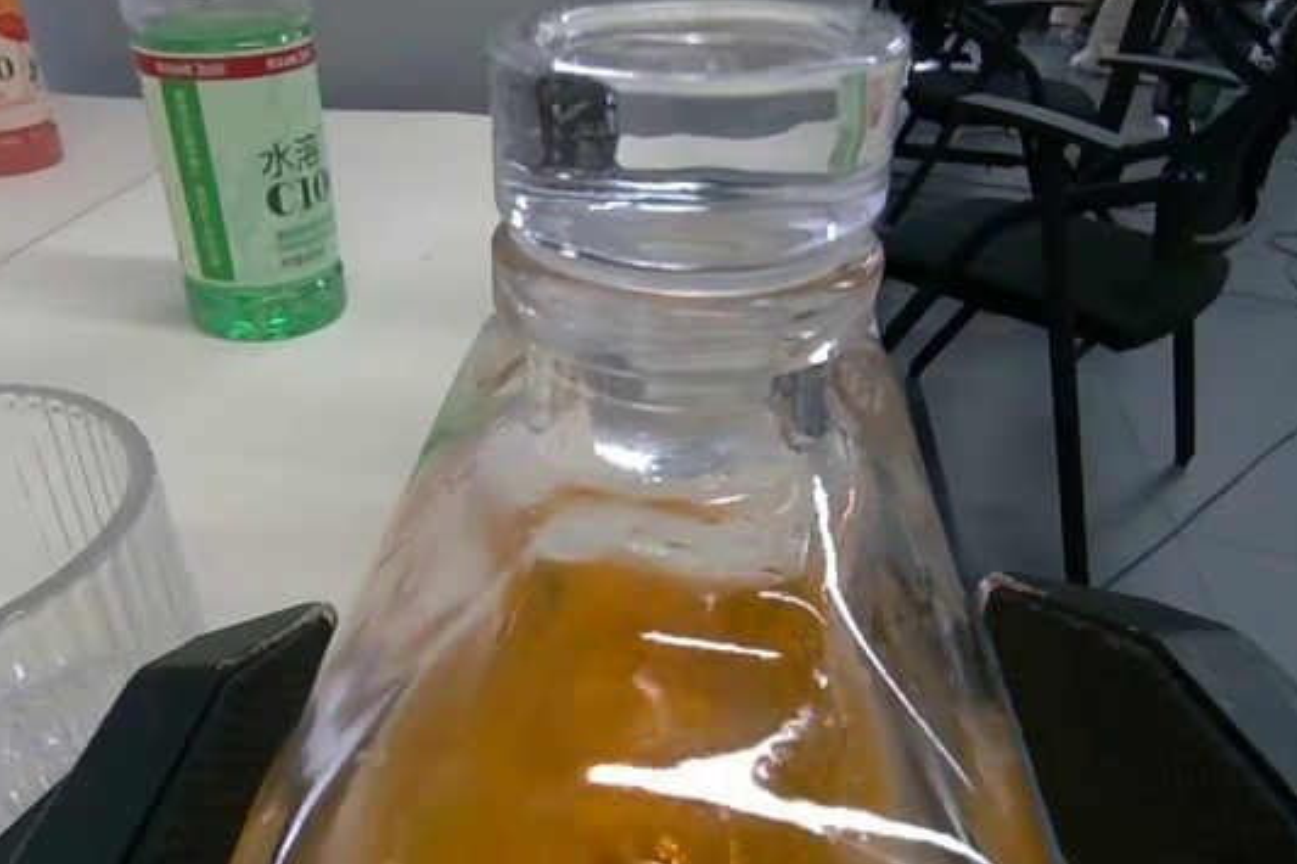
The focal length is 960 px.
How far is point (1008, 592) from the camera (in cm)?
9.0
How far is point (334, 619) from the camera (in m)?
0.09
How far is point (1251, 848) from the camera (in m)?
0.06
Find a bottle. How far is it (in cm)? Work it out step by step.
Pixel: (220, 20)
Edge pixels: (157, 150), (321, 129)
Apparent span = sqrt((321 - 157)**2 + (150 - 129)**2) = 165 px
True span ~ 5.9 cm
Depth = focal length * true span / apparent span = 960 * 5.9 / 165 = 34.3 cm
